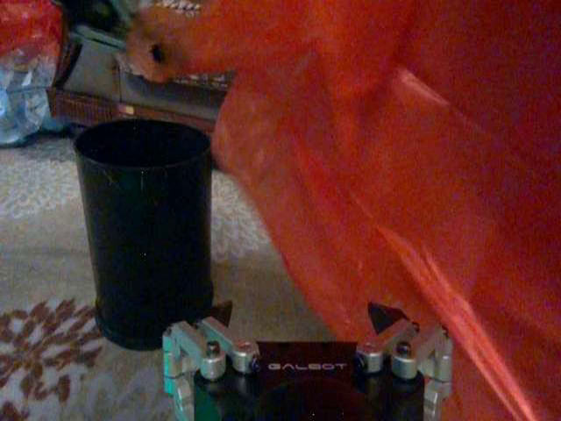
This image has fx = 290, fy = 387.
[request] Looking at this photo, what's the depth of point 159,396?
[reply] 44.8 cm
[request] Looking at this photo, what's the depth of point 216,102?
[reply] 97.6 cm
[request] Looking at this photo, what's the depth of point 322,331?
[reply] 58.9 cm
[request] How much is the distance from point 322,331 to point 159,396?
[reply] 31.1 cm
